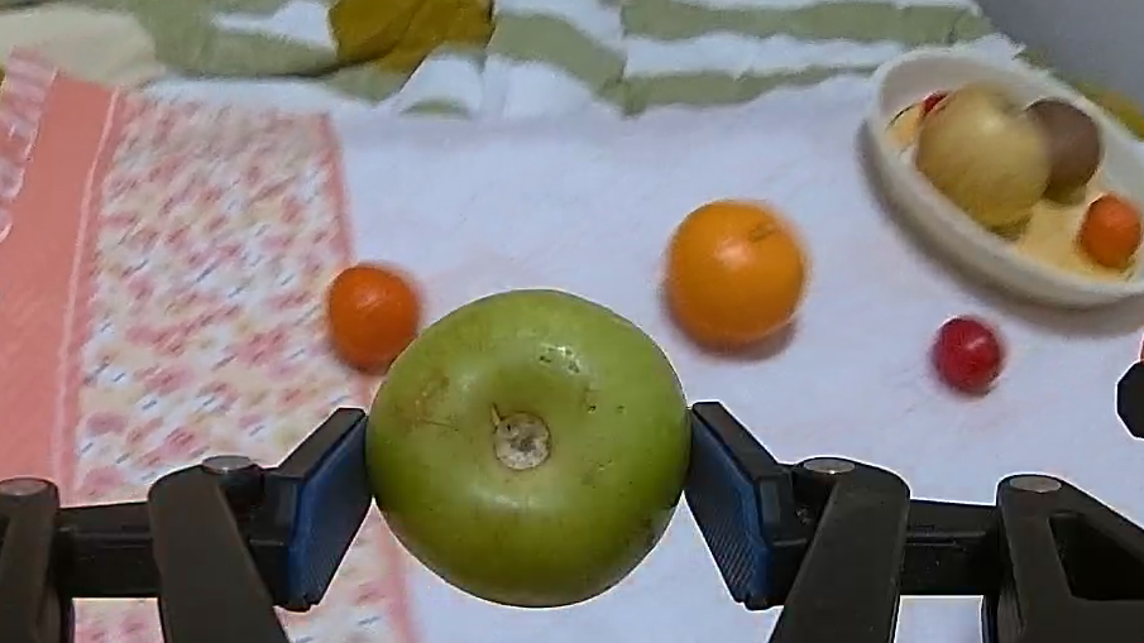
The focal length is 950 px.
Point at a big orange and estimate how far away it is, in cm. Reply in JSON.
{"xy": [737, 259], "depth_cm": 35.2}
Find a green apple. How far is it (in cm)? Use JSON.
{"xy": [527, 441], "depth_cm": 13.0}
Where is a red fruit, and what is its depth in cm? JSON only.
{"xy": [970, 356], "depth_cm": 36.1}
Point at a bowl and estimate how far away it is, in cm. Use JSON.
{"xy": [927, 71], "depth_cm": 51.6}
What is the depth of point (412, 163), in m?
0.431
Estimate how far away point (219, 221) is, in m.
0.386
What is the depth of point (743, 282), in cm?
35.1
